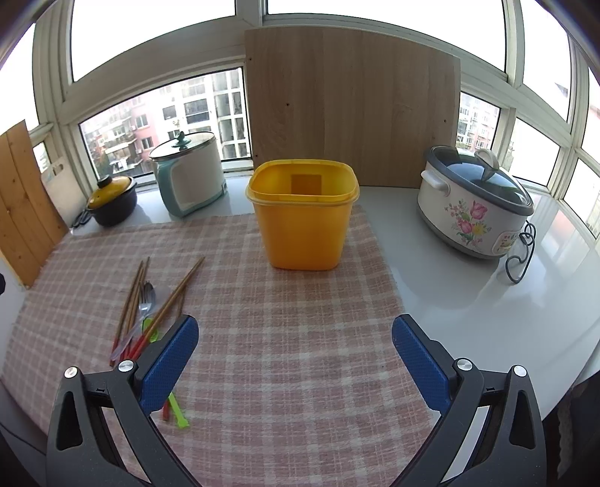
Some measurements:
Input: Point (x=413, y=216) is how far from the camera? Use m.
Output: 0.476 metres
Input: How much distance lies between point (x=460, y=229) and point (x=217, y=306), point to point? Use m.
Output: 0.434 metres
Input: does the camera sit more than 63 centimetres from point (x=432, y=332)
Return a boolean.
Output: false
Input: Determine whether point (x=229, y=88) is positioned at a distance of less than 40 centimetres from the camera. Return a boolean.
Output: false
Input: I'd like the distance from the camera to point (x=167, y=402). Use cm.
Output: 20.9 centimetres
